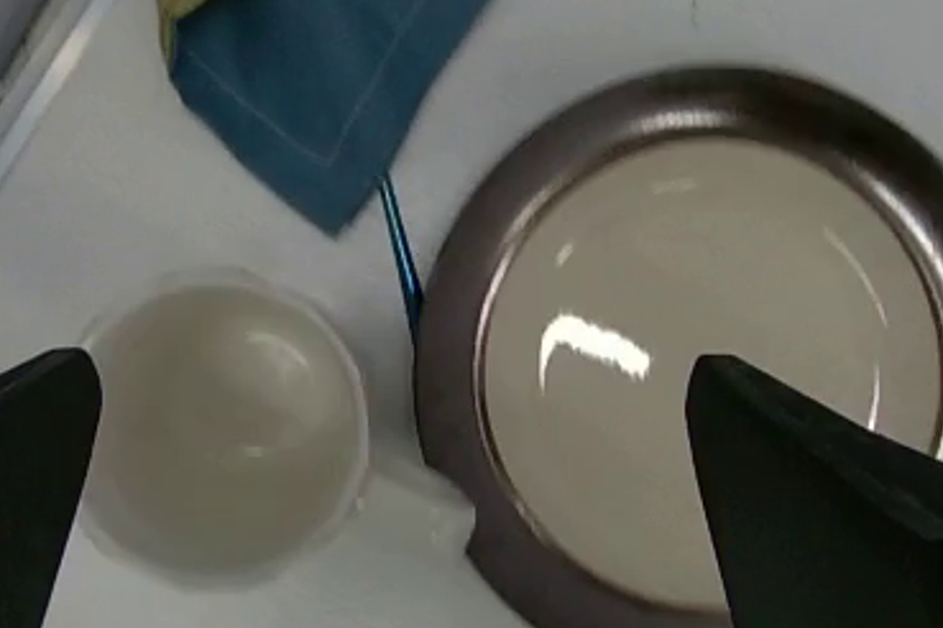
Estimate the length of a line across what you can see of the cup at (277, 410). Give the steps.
True span ≈ 7.5 cm
Opposite edges: (277, 287), (277, 570)
Span in the image = 570 - 287 = 283 px
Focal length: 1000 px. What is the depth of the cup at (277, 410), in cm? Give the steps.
Depth = focal length · true span / span in the image = 1000 · 7.5 / 283 = 26.5 cm
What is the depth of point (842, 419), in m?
0.112
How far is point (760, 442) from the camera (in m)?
0.119
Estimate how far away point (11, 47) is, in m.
0.387
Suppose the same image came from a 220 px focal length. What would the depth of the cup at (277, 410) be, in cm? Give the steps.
Depth = focal length · true span / span in the image = 220 · 7.5 / 283 = 5.8 cm
